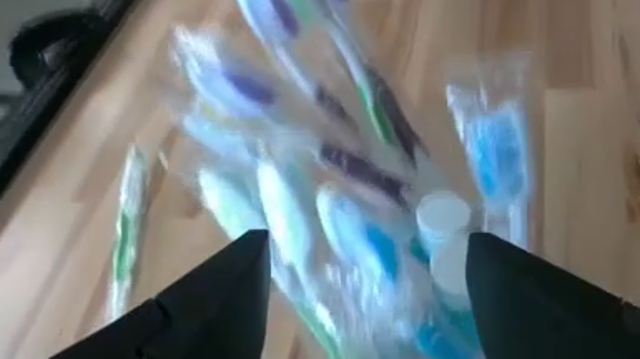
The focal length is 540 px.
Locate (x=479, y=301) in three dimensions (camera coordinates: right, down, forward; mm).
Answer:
(29, 22, 97)

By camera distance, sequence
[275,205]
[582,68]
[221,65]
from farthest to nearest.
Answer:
[582,68] > [221,65] > [275,205]

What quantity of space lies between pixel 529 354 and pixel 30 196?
17.42 inches

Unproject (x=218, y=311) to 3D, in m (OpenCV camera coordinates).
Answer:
(-0.013, 0.018, 0.072)

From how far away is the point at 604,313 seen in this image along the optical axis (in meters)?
0.070

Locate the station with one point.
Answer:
[333, 200]

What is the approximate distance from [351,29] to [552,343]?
0.636 ft

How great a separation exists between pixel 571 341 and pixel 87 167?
433 mm

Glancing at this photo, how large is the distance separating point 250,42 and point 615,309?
0.457 m

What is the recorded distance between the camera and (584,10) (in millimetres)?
419

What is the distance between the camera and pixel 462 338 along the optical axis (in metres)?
0.206

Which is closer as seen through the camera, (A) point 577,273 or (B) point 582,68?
(A) point 577,273

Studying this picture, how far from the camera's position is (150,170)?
421mm

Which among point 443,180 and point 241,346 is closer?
point 241,346

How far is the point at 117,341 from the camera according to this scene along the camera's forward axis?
0.063m

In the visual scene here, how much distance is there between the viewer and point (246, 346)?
8.8 centimetres

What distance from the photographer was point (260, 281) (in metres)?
0.095

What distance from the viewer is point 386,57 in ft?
1.438
